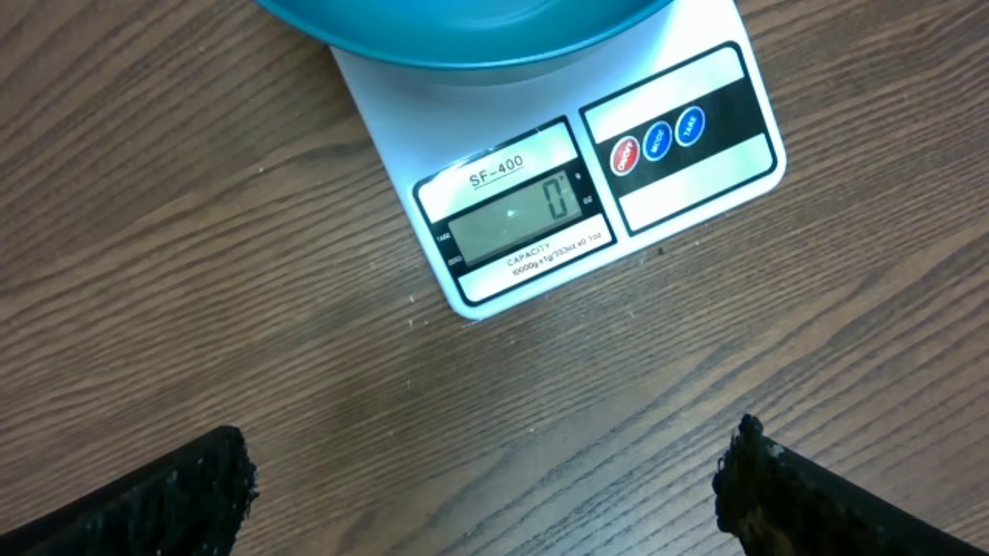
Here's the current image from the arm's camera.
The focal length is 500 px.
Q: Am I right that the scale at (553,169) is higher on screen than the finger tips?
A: Yes.
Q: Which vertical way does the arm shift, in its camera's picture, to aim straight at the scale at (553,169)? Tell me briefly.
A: Up.
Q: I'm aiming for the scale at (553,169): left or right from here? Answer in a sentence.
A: I'm going with right.
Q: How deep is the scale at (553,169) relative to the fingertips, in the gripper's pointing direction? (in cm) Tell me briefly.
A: 13.0 cm in the pointing direction.
